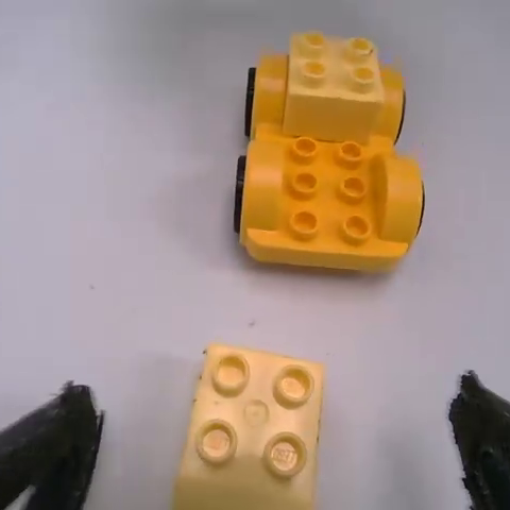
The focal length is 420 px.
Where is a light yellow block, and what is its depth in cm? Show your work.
Location: (249, 459)
Opposite edges: (189, 426), (317, 437)
Apparent span = sqrt((317 - 189)^2 + (437 - 426)^2) = 128 px
Physical span: about 3.1 cm
Depth = focal length * physical span / apparent span = 420 * 3.1 / 128 = 10.2 cm
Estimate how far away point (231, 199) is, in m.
0.161
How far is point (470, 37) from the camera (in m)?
0.236
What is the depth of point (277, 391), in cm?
10.3
